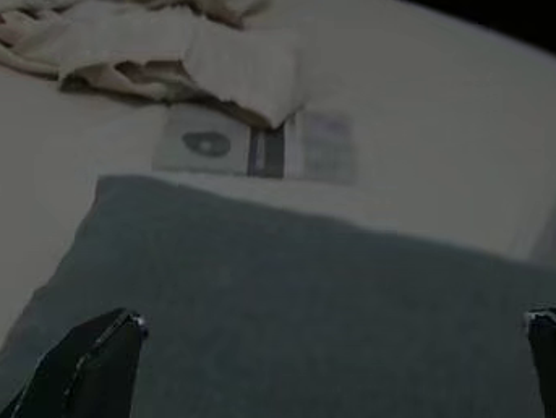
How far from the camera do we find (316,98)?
817 millimetres

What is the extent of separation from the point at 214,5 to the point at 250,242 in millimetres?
498

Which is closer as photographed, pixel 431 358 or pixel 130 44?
pixel 431 358

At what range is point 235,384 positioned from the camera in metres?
0.33

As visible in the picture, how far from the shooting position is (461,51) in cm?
95.0

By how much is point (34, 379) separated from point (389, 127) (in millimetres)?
727

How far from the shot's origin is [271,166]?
69.1 centimetres

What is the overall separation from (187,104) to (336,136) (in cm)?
17.4

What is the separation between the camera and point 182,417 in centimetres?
31.3

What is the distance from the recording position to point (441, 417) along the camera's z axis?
1.073ft

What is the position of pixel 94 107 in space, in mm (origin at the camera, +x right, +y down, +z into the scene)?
(-205, -112, 755)

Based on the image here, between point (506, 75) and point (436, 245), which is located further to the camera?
point (506, 75)

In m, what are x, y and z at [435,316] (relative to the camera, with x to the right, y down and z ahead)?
(0.089, 0.061, 0.373)

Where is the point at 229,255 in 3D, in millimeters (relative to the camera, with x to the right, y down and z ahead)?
(-29, 27, 387)

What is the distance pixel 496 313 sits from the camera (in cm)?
38.6

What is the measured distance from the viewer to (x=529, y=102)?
869 mm

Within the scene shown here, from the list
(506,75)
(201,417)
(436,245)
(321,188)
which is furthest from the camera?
(506,75)

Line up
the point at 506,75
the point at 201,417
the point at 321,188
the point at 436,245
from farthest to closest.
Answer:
the point at 506,75, the point at 321,188, the point at 436,245, the point at 201,417

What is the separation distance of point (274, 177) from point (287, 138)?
77 millimetres

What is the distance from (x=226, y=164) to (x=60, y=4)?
344mm

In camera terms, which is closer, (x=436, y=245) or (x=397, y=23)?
(x=436, y=245)

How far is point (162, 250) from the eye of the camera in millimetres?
390

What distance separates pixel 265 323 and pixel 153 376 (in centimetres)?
6.5
